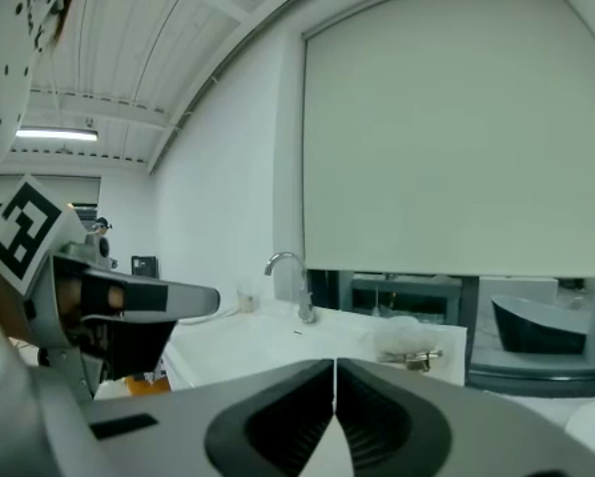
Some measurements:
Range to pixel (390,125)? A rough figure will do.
29 inches.

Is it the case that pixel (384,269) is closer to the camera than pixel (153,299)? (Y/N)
N.

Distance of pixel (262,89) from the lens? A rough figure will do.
42 inches.

